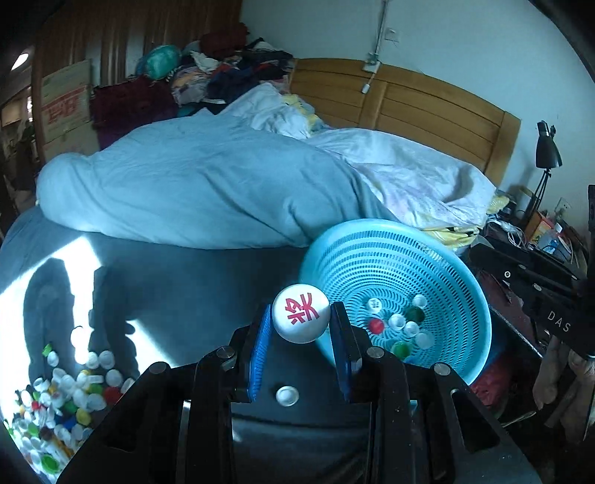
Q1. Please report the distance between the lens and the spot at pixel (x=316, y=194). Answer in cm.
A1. Approximately 53.4 cm.

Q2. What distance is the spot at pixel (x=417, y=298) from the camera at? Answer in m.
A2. Approximately 0.438 m.

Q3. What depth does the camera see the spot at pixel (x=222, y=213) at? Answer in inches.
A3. Approximately 20.7 in.

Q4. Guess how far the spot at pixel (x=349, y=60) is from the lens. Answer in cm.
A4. Approximately 94.5 cm.

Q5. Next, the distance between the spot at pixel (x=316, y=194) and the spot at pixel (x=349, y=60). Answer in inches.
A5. Approximately 42.6 in.

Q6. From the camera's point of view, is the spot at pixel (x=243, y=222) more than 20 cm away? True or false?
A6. True.

